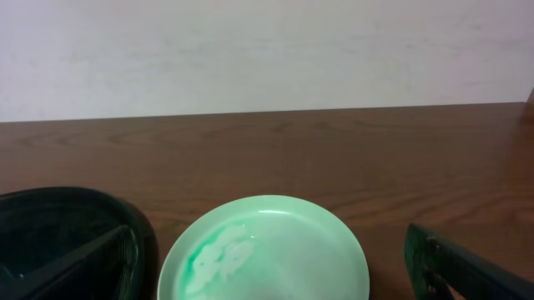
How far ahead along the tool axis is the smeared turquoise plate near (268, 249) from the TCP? 5.6 in
